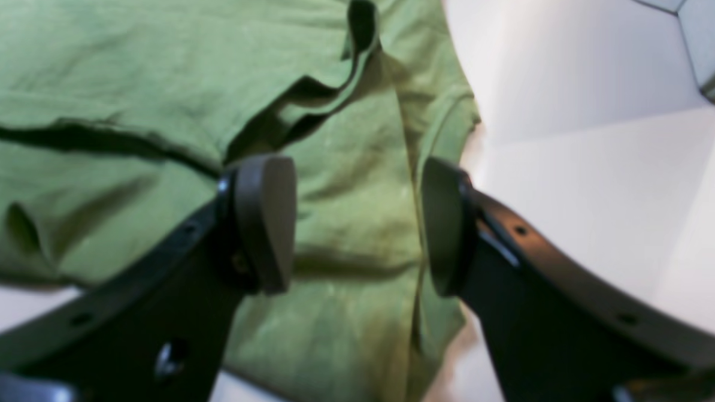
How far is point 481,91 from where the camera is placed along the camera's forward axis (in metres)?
0.244

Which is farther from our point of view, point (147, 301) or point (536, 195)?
point (536, 195)

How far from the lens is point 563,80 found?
25.0 centimetres

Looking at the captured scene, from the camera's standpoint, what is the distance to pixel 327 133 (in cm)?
19.6

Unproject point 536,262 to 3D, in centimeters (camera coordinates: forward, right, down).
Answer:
(6.6, 3.6, 1.3)

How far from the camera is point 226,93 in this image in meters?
0.238

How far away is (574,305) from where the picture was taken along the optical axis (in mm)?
56

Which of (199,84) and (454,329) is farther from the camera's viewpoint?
(199,84)

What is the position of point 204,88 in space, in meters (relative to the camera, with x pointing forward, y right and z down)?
(0.240, -0.112, -0.082)

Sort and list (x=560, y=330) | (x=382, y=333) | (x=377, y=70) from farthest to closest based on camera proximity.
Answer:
1. (x=377, y=70)
2. (x=382, y=333)
3. (x=560, y=330)

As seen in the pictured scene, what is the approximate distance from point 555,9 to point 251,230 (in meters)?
0.334

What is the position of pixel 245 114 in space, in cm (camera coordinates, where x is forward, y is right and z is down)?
(21.5, -7.3, -5.6)

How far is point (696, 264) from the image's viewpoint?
190mm

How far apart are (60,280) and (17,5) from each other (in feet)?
0.881

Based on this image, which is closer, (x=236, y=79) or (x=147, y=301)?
(x=147, y=301)

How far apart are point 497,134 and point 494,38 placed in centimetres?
9.8

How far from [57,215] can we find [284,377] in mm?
161

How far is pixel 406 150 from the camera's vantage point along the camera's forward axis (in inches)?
7.96

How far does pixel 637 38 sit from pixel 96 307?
38.6 centimetres

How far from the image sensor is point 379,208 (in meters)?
0.181

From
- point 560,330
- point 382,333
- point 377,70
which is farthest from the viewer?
point 377,70

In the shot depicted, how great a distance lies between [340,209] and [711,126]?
0.279 m

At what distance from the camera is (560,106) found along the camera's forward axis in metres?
0.240
